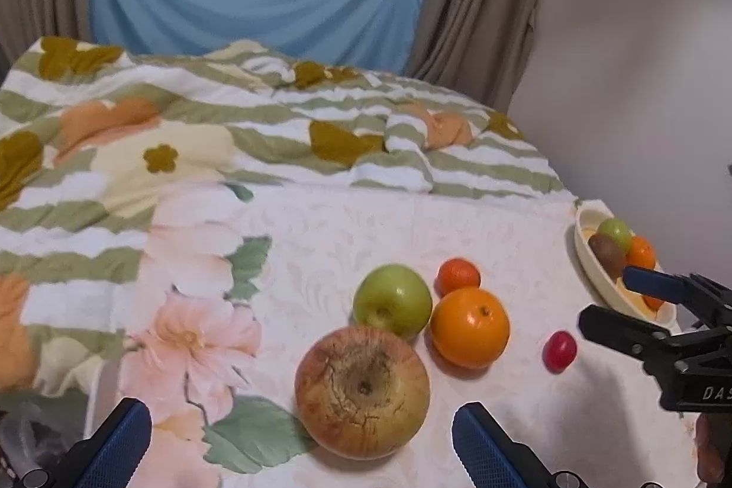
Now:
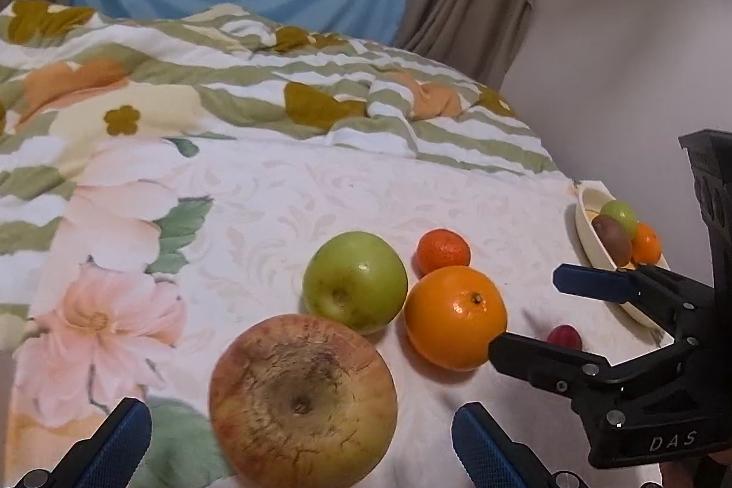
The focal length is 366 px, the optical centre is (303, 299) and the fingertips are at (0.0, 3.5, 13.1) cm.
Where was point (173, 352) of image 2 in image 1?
[254, 360]
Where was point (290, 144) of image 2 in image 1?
[327, 187]
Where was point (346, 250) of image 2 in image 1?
[385, 278]
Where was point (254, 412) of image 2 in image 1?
[334, 392]
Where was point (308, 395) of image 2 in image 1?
[369, 381]
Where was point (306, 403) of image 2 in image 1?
[367, 387]
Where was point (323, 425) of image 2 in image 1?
[381, 399]
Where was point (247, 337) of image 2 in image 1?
[324, 342]
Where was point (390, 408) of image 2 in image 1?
[425, 389]
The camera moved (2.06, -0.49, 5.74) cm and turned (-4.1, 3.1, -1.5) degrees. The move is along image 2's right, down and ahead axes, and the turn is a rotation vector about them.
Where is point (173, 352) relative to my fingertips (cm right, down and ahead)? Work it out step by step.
Match in image 1: (254, 360)
Lens distortion: too large to triangulate
Depth ≈ 17.6 cm
Right of the camera ≈ -6.6 cm
Down from the camera ≈ 2.7 cm
From the fingertips = (right, down, depth) - fingertips = (-6.6, 2.7, 17.6) - (0.0, 3.5, 13.1) = (-6.6, -0.8, 4.5) cm
Between the fingers? no
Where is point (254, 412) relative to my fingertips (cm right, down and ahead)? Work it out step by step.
Match in image 1: (334, 392)
Lens distortion: small
Without the rotation = (334, 392) rotated by (4.1, -3.1, 1.5) degrees = (312, 365)
Disparity in x = 312 - 254 = 58 px
Pixels from centre = 312 - 303 = 9 px
Depth = (focal length · move right - pixels from centre · move ahead) / disparity = (366 · 2.06 - 9 · 5.74) / 58 = (753.96 - 51.66) / 58 = 702.3 / 58 = 12.1 cm
Right of the camera ≈ -1.7 cm
Down from the camera ≈ 3.9 cm
From the fingertips = (right, down, depth) - fingertips = (-1.7, 3.9, 12.1) - (0.0, 3.5, 13.1) = (-1.7, 0.4, -1.0) cm
Between the fingers? yes
